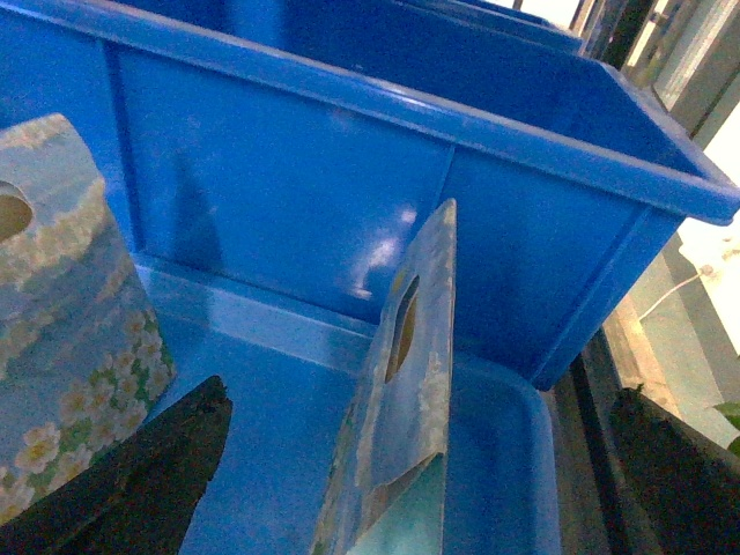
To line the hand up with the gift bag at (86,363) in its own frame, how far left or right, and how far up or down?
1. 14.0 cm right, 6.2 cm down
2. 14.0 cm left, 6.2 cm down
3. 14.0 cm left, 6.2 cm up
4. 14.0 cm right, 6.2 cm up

2. 14.0 cm left, 6.2 cm down

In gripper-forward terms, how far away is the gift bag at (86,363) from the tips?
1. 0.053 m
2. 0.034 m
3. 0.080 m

3. 0.080 m

